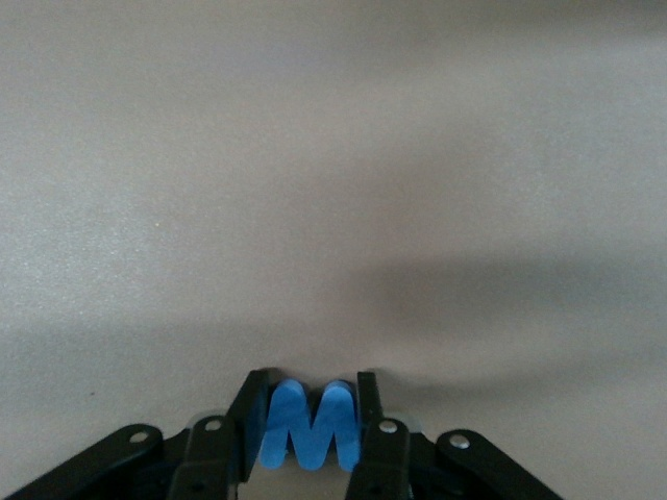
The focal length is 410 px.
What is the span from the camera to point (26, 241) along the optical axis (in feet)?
0.51

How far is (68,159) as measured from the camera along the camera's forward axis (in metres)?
0.16

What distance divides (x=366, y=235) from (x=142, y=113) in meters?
0.10

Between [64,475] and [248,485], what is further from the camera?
[248,485]

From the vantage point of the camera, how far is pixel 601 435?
162 millimetres

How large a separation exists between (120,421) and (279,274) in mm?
83

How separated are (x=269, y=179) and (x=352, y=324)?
0.07 meters

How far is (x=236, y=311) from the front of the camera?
0.16 metres

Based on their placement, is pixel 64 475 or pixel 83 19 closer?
pixel 64 475

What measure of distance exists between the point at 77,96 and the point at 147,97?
27 mm

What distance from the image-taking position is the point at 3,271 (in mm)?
154

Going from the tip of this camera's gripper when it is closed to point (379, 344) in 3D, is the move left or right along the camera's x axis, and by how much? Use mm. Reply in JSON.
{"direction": "right", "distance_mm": 27}

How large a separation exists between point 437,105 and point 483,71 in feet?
0.08

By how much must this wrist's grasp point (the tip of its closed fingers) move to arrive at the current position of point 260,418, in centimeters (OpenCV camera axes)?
(-1.7, -0.3, -2.0)

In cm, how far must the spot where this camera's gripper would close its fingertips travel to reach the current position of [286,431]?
2.1

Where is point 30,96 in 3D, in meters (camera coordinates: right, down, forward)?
(-0.119, -0.062, 0.156)

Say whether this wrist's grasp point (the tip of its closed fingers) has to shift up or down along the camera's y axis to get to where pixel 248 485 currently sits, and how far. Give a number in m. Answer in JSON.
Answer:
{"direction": "down", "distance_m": 0.027}

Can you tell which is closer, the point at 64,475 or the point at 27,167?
the point at 64,475

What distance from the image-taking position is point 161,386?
15.5 cm

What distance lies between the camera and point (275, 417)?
0.477ft

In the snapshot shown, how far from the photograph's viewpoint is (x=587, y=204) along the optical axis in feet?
0.54

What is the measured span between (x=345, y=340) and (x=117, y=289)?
91mm

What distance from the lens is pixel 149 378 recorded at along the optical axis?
0.508ft

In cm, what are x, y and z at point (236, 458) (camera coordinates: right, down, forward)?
(-2.9, 5.9, 11.6)

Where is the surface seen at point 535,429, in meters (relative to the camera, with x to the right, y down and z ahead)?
(0.080, 0.071, 0.161)
